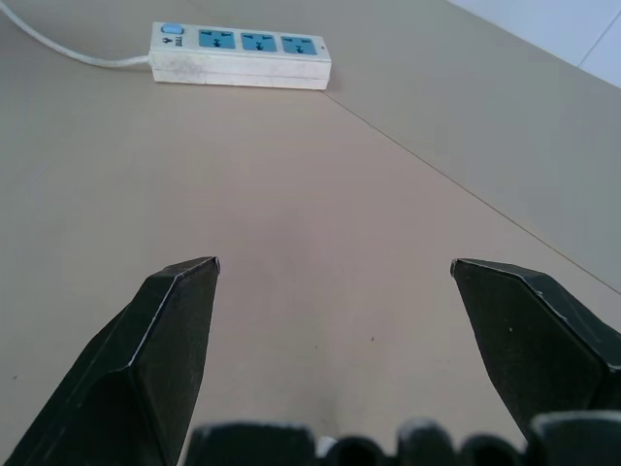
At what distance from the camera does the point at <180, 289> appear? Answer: 76 mm
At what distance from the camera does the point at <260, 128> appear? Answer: 341 mm
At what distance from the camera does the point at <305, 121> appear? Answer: 361 mm
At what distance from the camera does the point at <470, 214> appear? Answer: 323 mm
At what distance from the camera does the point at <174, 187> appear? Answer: 278 mm
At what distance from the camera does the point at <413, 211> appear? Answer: 312 mm
